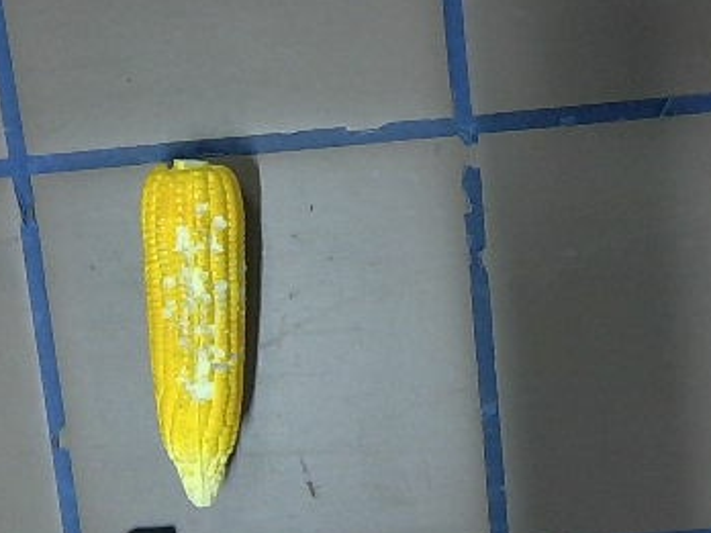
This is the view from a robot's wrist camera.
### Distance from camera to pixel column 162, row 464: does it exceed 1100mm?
No.

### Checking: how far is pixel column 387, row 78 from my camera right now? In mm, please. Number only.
485

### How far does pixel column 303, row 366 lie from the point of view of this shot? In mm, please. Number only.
522

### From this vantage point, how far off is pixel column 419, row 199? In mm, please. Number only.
497

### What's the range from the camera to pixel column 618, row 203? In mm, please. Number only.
491

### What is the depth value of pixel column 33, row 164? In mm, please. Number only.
507

